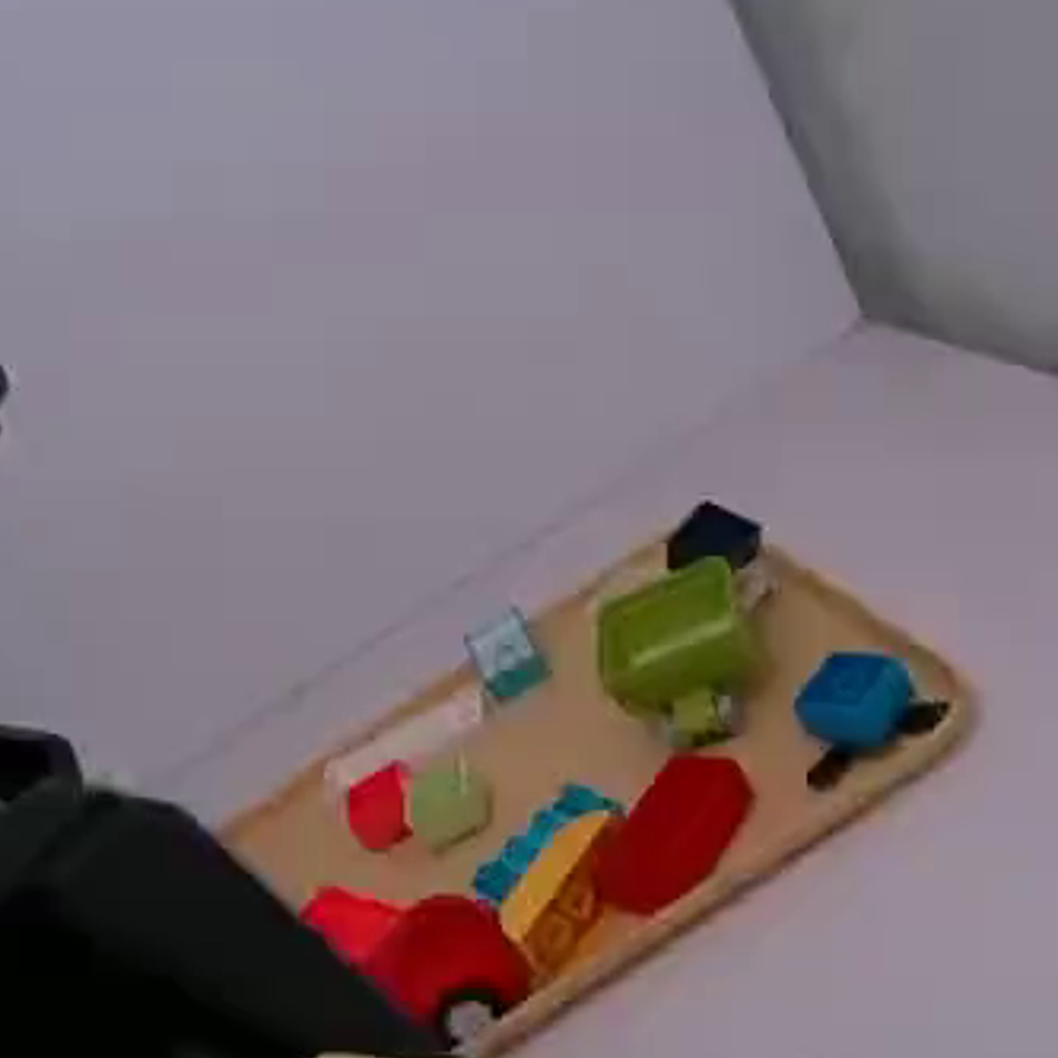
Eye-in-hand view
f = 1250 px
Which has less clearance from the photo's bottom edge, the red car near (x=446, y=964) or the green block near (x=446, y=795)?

the red car

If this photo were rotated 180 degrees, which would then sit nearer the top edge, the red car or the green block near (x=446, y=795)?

the red car

